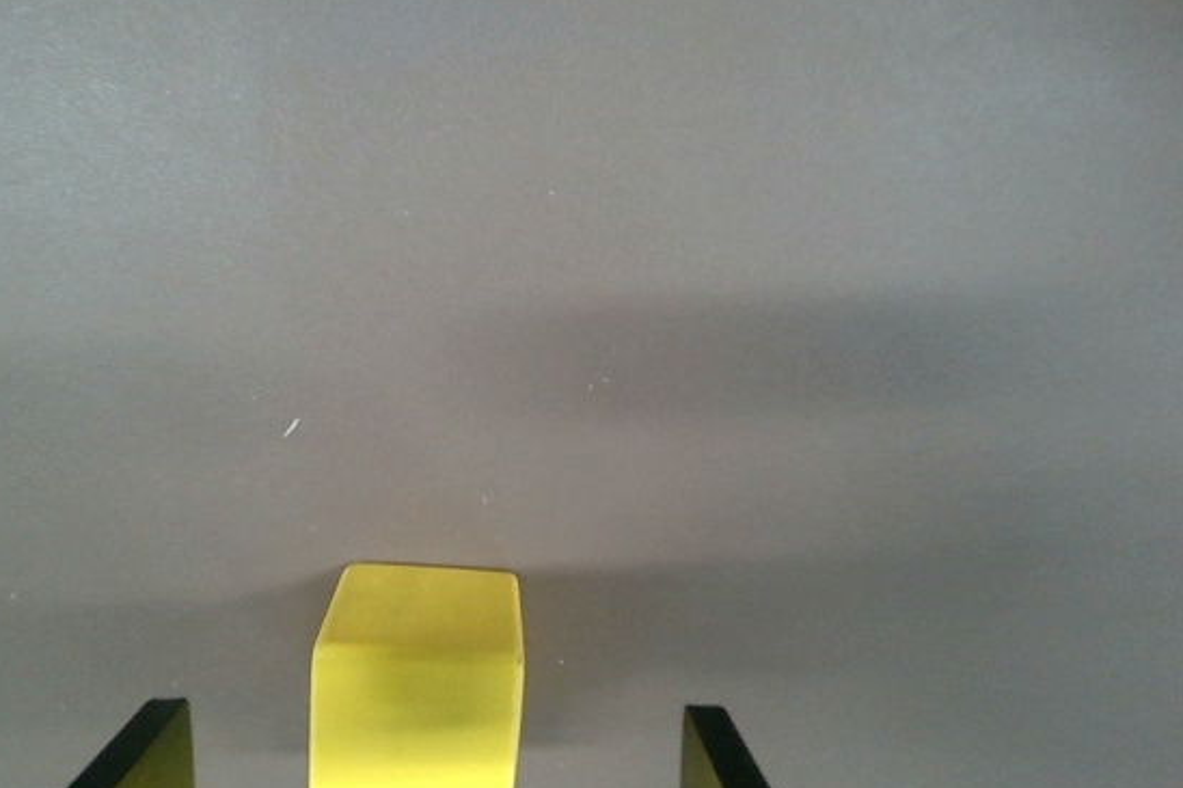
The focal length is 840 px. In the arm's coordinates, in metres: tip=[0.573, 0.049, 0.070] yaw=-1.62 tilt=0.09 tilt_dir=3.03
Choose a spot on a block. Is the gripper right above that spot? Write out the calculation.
Block: at (419, 702)
Spot straight below the gripper: (453, 640)
Offset right in the image ~ -0.007 m
Offset up in the image ~ -0.013 m
Image right, in the arm's axes = (cos(yaw), sin(yaw)) = (cos(-1.62), sin(-1.62)) = (-0.049, -0.999)
Image up, in the arm's axes = (-sin(yaw), cos(yaw)) = (0.999, -0.049)
Move = offset right * image right + offset up * image up = -0.007 * (-0.049, -0.999) + (-0.013) * (0.999, -0.049) = (-0.013, 0.008) m
Target = tip + move = (0.573, 0.049) + (-0.013, 0.008) = (0.560, 0.057) m
Distance to move = sqrt((-0.013)**2 + 0.008**2) = 0.015 m
Lined up (within 0.02 m)? 0.015 < 0.02, so yes
